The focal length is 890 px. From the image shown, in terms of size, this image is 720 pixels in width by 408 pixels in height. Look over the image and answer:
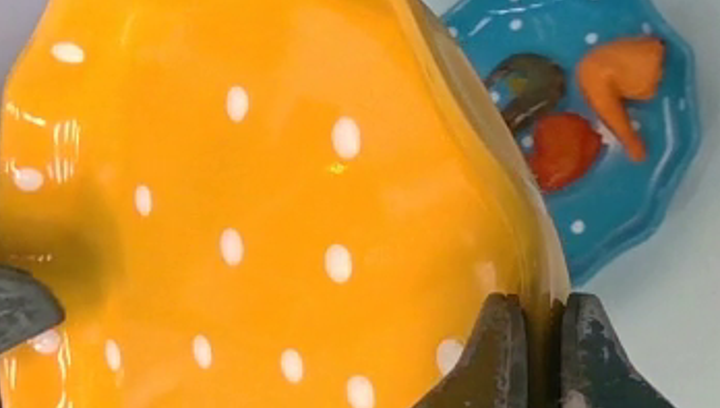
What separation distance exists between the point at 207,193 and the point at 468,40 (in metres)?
0.358

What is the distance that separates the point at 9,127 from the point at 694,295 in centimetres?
32.5

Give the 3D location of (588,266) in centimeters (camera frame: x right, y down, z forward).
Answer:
(12.0, 3.3, 45.3)

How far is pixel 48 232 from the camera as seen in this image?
0.256 meters

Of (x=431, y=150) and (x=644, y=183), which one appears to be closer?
(x=431, y=150)

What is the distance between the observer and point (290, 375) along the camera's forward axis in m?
0.198

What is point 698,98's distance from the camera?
18.40 inches

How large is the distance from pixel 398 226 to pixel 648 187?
32.3 centimetres

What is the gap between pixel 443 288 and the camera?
160 mm

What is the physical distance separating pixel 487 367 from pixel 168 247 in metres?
0.136

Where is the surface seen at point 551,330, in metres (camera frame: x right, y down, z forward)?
(0.027, 0.018, 0.123)

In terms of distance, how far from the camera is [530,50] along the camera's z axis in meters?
0.524

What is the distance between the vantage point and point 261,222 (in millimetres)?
199

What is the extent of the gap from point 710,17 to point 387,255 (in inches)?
15.01

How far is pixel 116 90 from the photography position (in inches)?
9.22

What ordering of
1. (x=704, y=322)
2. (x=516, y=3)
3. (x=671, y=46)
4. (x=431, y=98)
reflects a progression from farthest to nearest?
(x=516, y=3) → (x=671, y=46) → (x=704, y=322) → (x=431, y=98)

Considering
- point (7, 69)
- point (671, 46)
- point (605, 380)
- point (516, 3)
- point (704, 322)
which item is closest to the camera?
point (605, 380)

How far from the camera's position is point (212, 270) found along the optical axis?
0.216 m

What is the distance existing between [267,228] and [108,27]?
0.224 feet

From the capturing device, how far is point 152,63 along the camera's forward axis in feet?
0.734

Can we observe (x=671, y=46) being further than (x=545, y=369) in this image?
Yes

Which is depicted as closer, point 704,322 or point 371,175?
point 371,175

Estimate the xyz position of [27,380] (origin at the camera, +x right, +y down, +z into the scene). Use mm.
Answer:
(-86, 47, 261)
